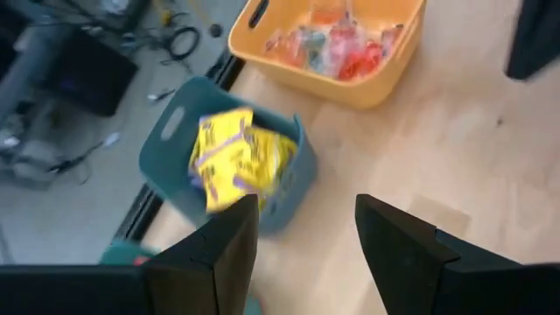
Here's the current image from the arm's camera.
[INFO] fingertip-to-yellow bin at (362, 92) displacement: 67 mm right; 24 mm up; 185 mm forward.
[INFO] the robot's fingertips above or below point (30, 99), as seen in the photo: Below.
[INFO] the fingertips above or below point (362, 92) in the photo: Below.
